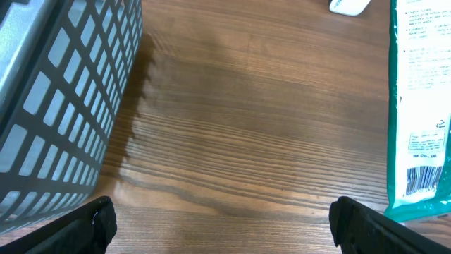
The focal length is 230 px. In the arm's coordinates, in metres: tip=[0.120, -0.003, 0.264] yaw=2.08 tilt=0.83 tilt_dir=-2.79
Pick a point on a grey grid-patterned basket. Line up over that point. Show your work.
Grey grid-patterned basket: pixel (65, 78)
Going straight down, the gripper lands at: (194, 211)
Gap right in the picture ≈ -0.121 m
Gap up in the picture ≈ 0.100 m
Picture right, in the arm's axes = (cos(yaw), sin(yaw)) = (cos(2.08), sin(2.08)) = (-0.487, 0.873)
Picture up, in the arm's axes = (-sin(yaw), cos(yaw)) = (-0.873, -0.487)
Move = gap right × picture right + gap up × picture up = -0.121 × (-0.487, 0.873) + 0.100 × (-0.873, -0.487) = (-0.028, -0.154) m
New position = tip + move = (0.120, -0.003) + (-0.028, -0.154) = (0.092, -0.157) m
Distance to move = √((-0.028)² + (-0.154)²) = 0.157 m
Already lined up (within 0.02 m)? 0.157 ≥ 0.02, so no
